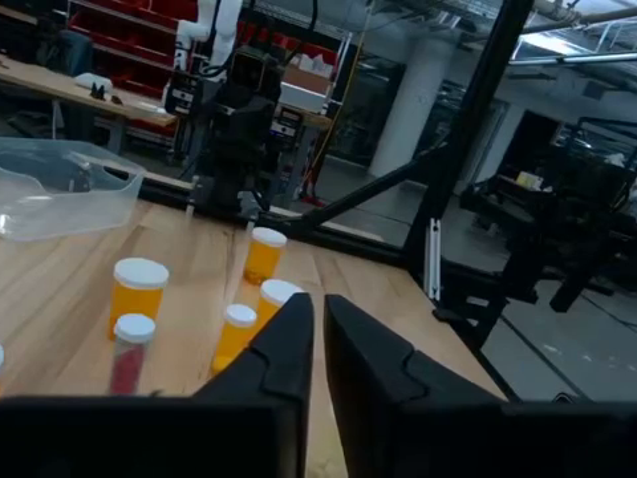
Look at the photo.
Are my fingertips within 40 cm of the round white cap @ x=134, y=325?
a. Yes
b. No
a
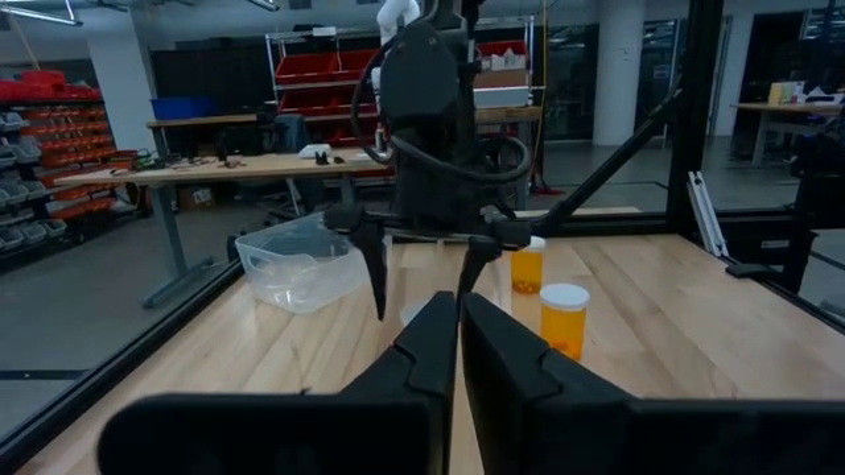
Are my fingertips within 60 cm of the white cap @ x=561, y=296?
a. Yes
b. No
a
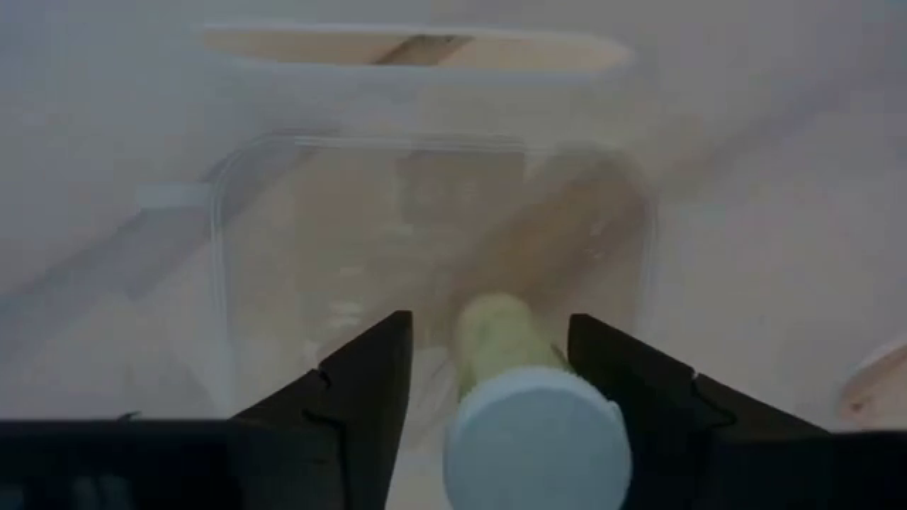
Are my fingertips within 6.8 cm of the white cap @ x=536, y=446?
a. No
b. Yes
b
